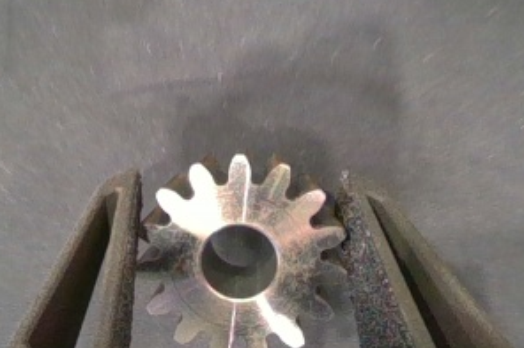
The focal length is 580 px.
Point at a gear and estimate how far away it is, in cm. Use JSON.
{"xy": [215, 285], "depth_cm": 12.6}
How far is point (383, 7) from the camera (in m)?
0.14
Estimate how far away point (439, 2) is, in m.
0.14
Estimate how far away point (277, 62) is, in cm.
14.5
